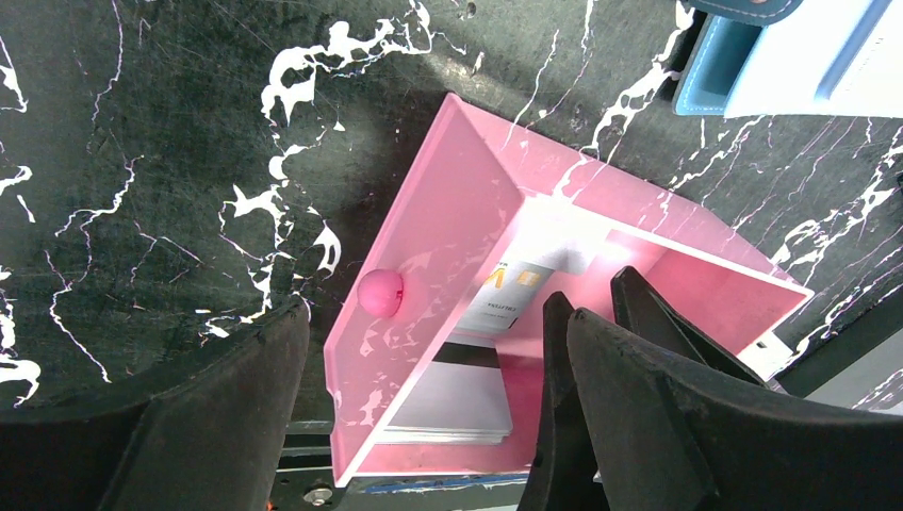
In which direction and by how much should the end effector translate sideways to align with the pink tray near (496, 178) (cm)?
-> right 1.8 cm
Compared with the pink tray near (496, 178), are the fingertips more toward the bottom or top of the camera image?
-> bottom
